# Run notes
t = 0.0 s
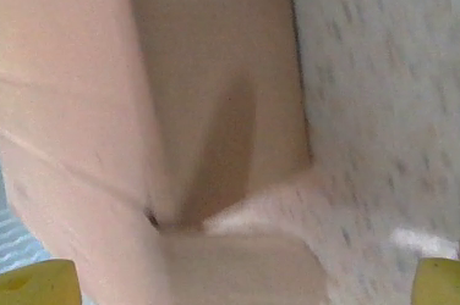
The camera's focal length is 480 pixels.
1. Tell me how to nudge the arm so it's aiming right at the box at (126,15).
Move 2.2 cm left and 4.8 cm up.
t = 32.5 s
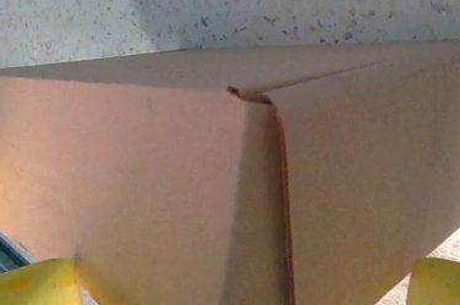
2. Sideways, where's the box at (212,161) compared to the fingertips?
Probably 0.5 cm left.
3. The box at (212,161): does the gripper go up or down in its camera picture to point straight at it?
Needs to go up.
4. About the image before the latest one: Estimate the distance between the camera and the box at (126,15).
About 8.8 cm from the camera.
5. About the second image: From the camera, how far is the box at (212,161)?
6.8 cm, roughly.
